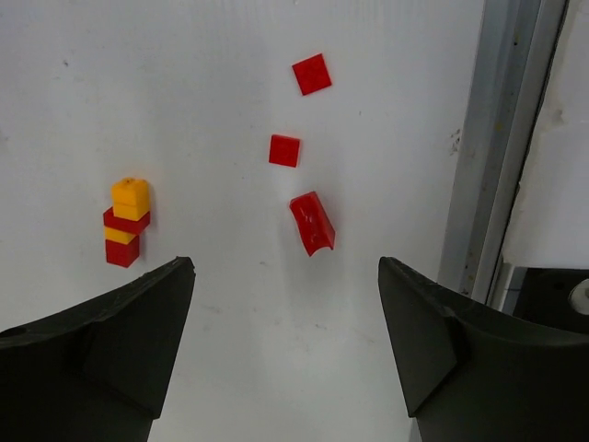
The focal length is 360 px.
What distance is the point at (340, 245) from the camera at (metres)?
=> That's 0.23 m.
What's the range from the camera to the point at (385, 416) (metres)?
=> Somewhere near 0.31 m.
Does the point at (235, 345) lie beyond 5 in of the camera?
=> yes
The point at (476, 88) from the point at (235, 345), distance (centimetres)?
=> I'd say 24 cm.
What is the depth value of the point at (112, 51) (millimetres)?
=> Roughly 190 mm.
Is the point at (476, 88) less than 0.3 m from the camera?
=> yes
